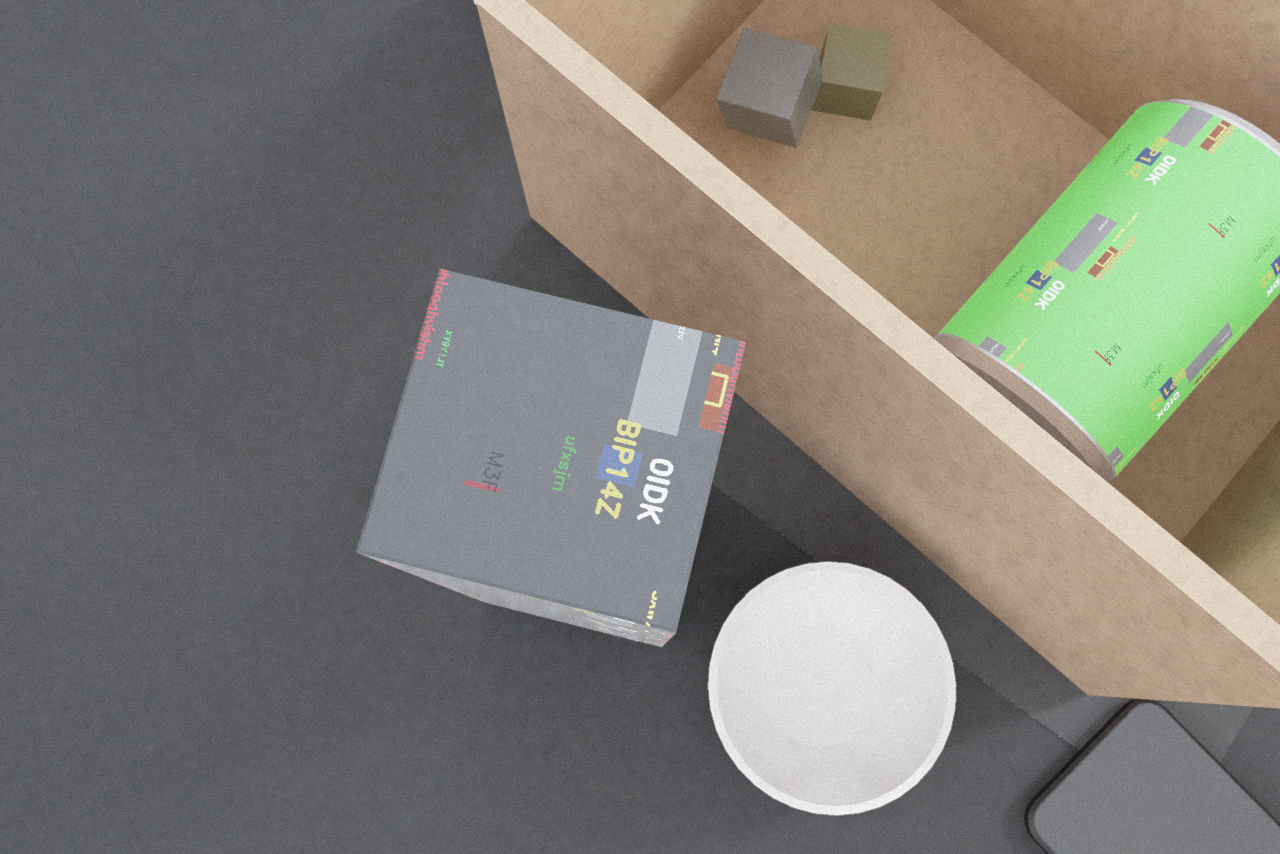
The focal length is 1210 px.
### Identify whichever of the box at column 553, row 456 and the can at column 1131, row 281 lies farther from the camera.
The can

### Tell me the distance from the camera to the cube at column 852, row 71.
0.496 meters

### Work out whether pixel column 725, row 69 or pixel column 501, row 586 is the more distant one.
Pixel column 725, row 69

